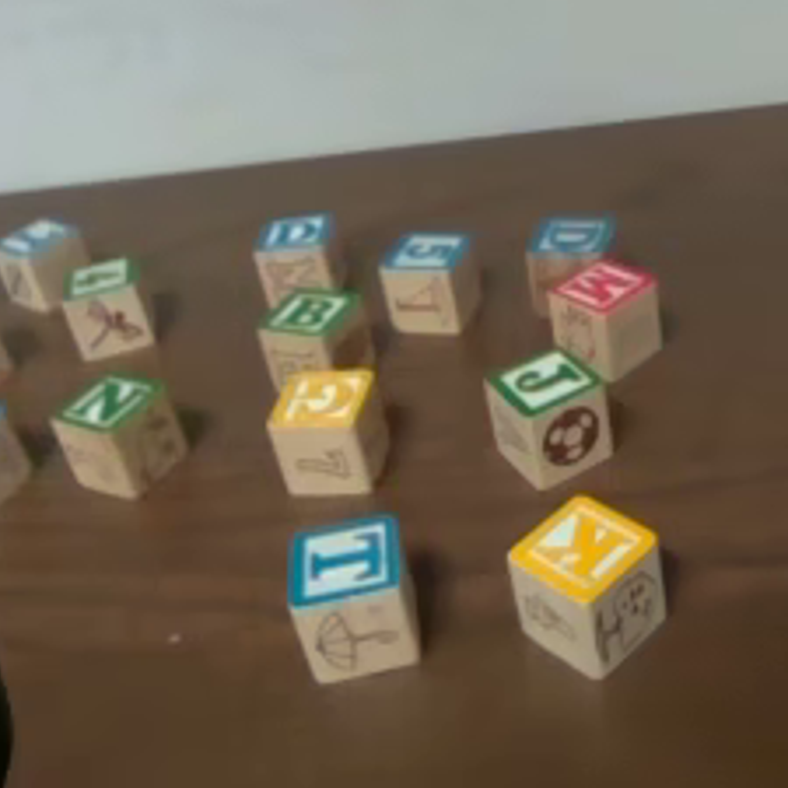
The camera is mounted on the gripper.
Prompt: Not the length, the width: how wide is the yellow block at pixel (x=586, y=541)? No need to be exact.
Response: 3 cm

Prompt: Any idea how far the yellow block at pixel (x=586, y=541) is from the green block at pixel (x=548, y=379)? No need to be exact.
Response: 8 cm

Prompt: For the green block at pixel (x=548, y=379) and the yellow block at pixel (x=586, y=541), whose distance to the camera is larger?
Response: The green block

